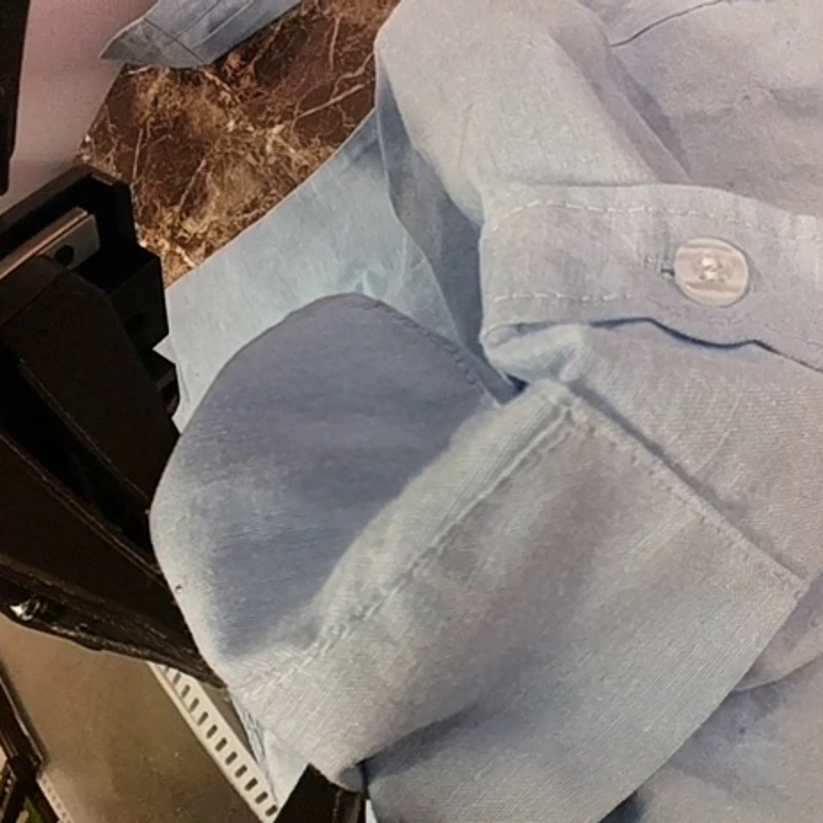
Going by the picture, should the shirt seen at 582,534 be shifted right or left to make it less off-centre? Left
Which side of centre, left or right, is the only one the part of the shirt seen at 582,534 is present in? Right
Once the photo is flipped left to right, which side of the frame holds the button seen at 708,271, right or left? Left
